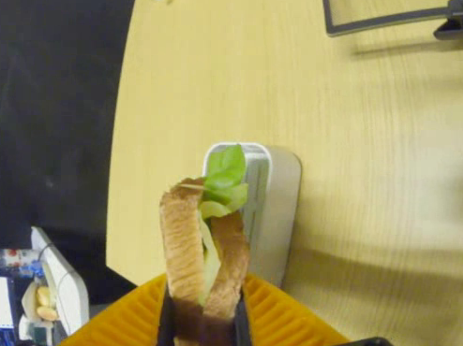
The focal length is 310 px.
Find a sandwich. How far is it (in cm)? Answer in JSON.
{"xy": [215, 275], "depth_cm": 11.6}
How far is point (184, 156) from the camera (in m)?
0.356
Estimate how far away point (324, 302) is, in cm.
20.7
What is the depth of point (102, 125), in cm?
90.7
